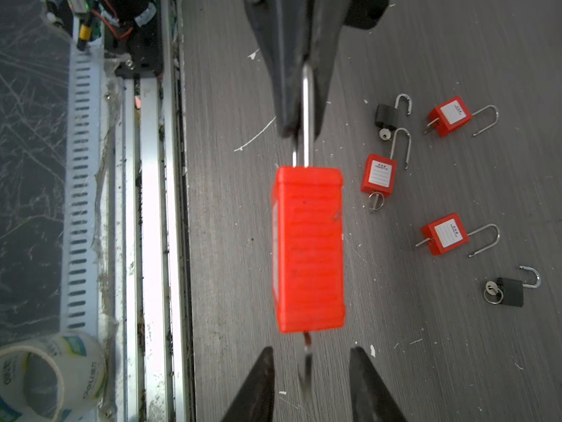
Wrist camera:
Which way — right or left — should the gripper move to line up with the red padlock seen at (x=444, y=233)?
right
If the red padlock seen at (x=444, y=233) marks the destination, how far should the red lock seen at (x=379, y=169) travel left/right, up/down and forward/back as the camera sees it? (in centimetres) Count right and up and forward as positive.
(+8.2, -7.8, -0.9)
